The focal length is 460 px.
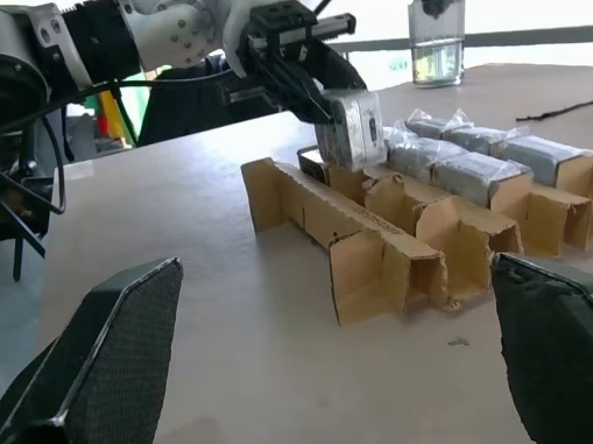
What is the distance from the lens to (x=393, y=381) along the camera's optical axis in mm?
187

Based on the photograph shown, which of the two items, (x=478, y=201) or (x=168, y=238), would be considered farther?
(x=168, y=238)

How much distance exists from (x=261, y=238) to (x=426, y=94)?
456 millimetres

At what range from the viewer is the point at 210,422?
180 millimetres

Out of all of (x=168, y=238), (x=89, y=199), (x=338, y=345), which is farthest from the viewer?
(x=89, y=199)

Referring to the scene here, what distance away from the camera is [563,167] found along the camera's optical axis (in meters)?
0.258

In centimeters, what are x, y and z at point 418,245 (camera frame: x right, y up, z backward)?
(5.7, -1.1, -21.7)

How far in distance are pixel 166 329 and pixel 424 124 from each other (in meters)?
0.300

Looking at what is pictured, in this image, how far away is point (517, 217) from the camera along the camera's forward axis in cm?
25.0

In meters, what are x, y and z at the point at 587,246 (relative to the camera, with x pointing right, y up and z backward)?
(0.162, -0.014, -0.256)

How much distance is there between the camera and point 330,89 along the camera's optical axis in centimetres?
30.6

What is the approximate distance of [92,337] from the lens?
6.4 cm

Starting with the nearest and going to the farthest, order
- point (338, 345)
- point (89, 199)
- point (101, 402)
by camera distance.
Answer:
point (101, 402)
point (338, 345)
point (89, 199)

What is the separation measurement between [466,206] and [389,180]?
0.045 meters

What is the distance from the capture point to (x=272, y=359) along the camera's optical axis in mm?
210

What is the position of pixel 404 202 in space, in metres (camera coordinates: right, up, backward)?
(0.065, 0.012, -0.277)

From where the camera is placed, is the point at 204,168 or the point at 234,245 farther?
the point at 204,168

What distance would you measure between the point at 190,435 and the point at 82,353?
131mm

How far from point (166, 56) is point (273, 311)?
0.704 feet

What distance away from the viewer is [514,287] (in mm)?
89

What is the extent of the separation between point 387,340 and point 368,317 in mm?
19

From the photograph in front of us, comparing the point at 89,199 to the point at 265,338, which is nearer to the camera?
the point at 265,338

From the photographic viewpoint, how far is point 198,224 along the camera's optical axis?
37.2 centimetres
